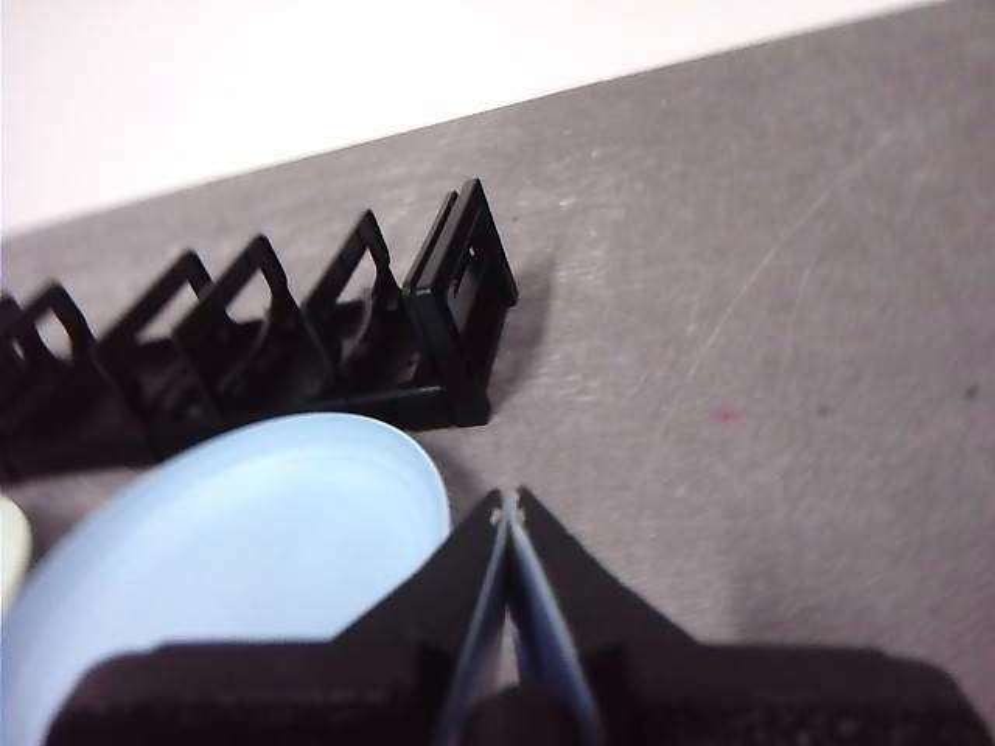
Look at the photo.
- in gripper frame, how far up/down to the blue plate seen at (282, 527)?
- 0.115 m down
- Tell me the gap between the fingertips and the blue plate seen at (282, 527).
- 0.236 m
